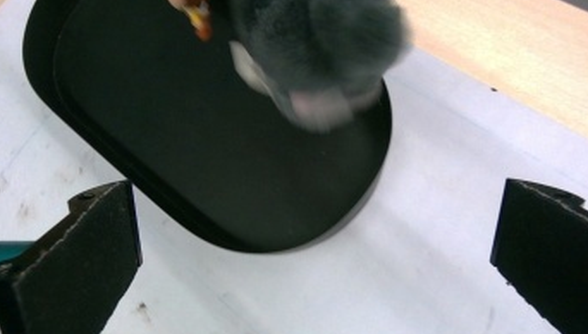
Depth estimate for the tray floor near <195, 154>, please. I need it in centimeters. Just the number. 26
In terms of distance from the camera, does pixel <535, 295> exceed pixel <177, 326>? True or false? False
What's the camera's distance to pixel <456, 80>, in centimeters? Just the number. 24
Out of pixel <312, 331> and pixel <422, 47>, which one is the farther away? pixel <422, 47>
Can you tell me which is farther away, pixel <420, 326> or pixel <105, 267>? pixel <420, 326>
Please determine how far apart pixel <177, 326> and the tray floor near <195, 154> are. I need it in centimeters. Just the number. 11
